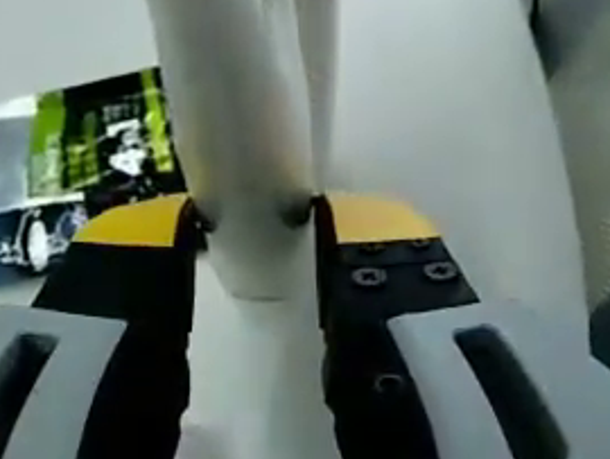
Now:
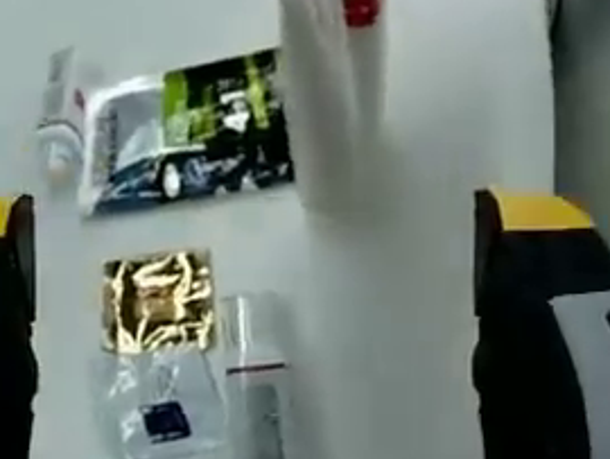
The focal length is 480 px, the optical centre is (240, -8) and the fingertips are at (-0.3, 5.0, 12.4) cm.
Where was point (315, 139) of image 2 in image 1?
[234, 185]
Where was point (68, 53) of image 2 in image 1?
out of view
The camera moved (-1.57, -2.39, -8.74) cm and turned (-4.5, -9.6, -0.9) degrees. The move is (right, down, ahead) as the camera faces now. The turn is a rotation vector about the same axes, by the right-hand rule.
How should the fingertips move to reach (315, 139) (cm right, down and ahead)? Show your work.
Same point in image 1: (234, 185)
Lens distortion: small
With the camera's turn undone = (234, 185) rotated by (4.5, 9.6, 0.9) degrees = (311, 145)
Shift in y = 145 - 139 = 6 px, too small to triangulate
Depth ≈ 17.9 cm
Right of the camera ≈ 2.9 cm
Down from the camera ≈ 5.7 cm
From the fingertips = (right, down, depth) - fingertips = (2.9, 5.7, 17.9) - (-0.3, 5.0, 12.4) = (3.2, 0.7, 5.5) cm
Between the fingers? no
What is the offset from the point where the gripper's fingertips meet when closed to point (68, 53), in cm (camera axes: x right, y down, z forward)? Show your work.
Same point in image 1: out of view, so can't triangulate
Depth ≈ 35.9 cm
Right of the camera ≈ -13.5 cm
Down from the camera ≈ 4.8 cm
From the fingertips = (right, down, depth) - fingertips = (-13.5, 4.8, 35.9) - (-0.3, 5.0, 12.4) = (-13.2, -0.2, 23.5) cm
Between the fingers? no
